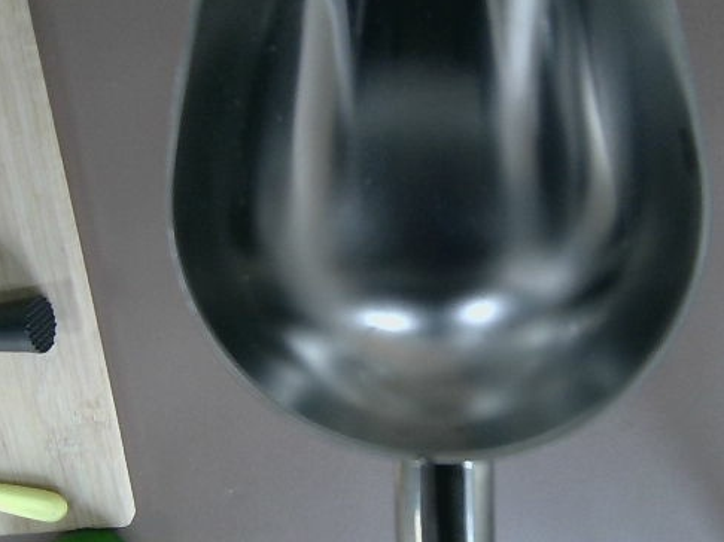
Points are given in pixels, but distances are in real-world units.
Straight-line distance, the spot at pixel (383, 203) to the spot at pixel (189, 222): 3 cm.
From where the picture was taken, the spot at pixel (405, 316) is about 12 cm away.
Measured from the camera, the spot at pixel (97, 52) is 37 cm away.
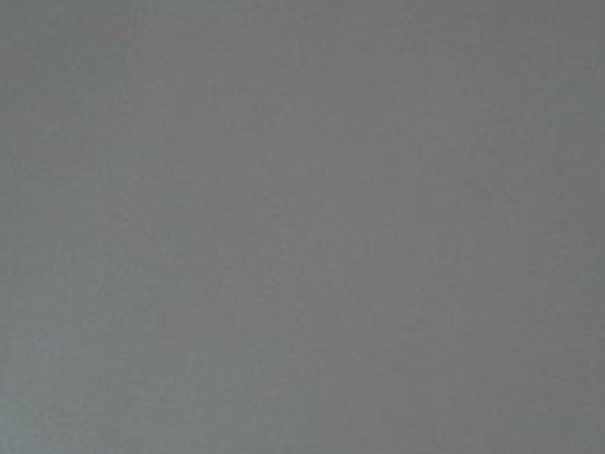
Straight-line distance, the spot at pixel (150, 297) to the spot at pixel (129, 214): 4 cm.
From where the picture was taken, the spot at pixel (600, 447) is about 36 cm away.
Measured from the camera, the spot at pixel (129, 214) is 40 cm away.
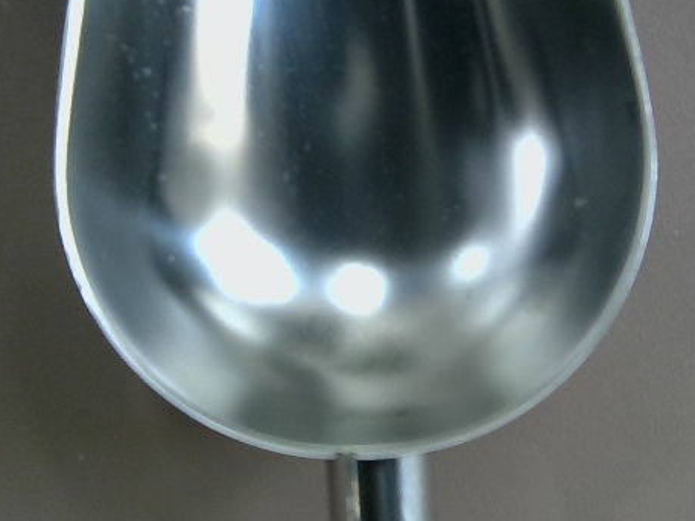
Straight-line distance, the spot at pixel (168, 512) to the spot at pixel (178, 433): 2 cm.
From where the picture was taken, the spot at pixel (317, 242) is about 14 cm away.
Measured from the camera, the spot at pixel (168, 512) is 17 cm away.
